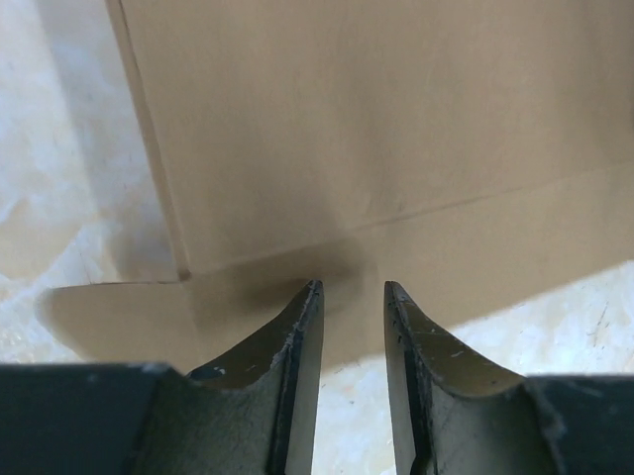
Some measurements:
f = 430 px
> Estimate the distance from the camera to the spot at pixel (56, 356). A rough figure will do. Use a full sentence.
The distance from the camera to the spot at pixel (56, 356) is 19 centimetres.
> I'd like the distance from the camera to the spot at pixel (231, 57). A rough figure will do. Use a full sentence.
Measured from the camera, the spot at pixel (231, 57) is 14 centimetres away.
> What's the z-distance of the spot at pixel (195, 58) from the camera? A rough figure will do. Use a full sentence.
Looking through the camera, the spot at pixel (195, 58) is about 14 centimetres away.
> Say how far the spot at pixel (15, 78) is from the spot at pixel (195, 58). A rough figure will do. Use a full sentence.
The distance of the spot at pixel (15, 78) from the spot at pixel (195, 58) is about 9 centimetres.
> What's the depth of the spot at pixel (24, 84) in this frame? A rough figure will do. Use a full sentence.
The spot at pixel (24, 84) appears at a camera distance of 18 centimetres.
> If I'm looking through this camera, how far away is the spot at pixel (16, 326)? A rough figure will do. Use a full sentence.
The distance from the camera to the spot at pixel (16, 326) comes out to 18 centimetres.
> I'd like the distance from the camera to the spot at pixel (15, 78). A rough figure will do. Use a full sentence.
The estimated depth of the spot at pixel (15, 78) from the camera is 18 centimetres.
